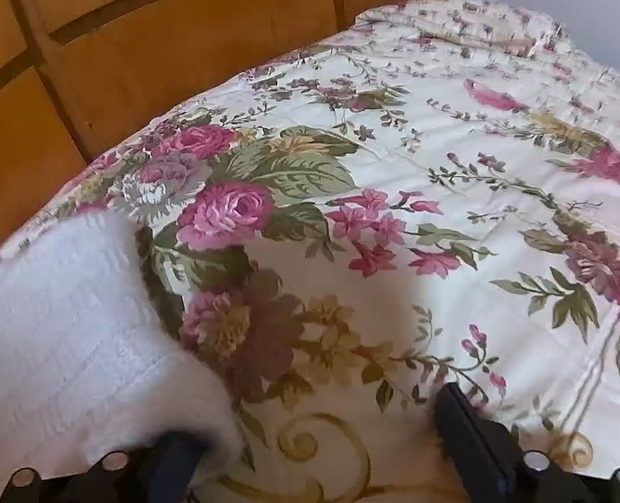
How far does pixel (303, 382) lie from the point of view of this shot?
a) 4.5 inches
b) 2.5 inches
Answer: a
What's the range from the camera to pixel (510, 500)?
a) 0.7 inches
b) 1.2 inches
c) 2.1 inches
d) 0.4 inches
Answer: c
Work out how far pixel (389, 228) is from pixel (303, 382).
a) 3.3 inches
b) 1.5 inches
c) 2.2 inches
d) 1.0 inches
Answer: a
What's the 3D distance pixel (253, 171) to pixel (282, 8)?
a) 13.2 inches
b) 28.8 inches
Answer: a
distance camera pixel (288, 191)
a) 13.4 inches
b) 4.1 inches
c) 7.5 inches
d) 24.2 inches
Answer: c
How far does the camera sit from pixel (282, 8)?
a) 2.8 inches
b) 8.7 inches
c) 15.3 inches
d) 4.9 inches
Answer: c
